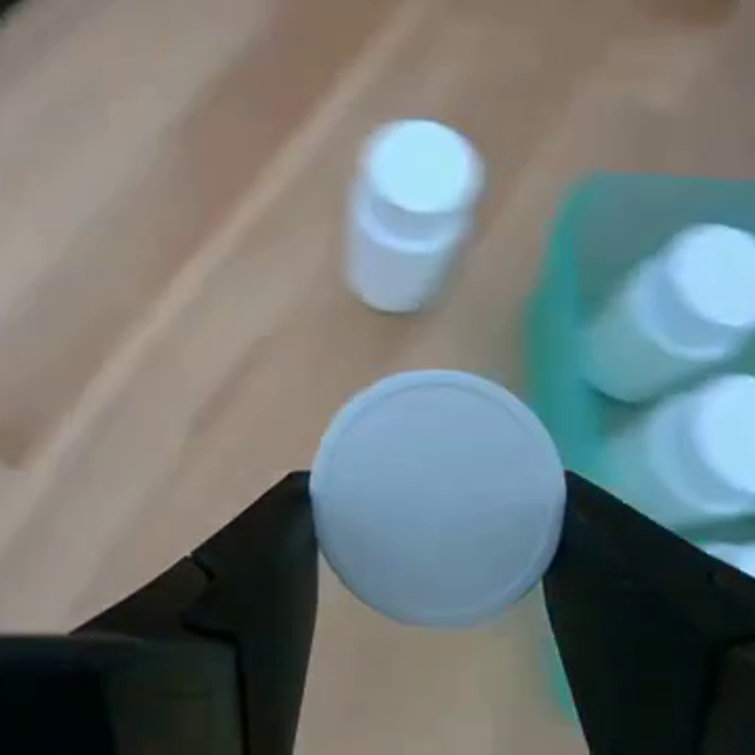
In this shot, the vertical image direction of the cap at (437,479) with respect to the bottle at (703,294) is down.
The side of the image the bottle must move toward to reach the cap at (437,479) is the left.
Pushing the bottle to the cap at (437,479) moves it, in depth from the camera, closer
